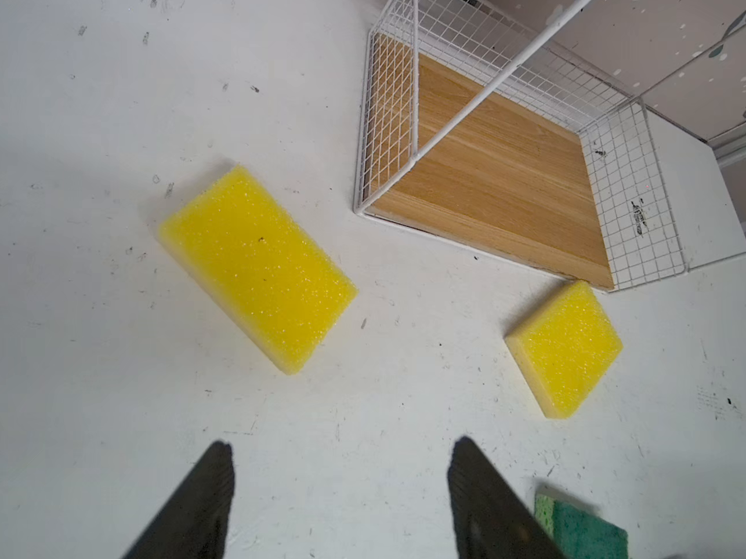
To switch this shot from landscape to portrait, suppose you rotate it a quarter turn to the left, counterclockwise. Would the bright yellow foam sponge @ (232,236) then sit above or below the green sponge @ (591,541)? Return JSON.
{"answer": "below"}
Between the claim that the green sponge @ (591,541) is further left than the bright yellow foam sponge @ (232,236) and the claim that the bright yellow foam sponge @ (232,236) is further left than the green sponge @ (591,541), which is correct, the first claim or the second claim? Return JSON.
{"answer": "the second claim"}
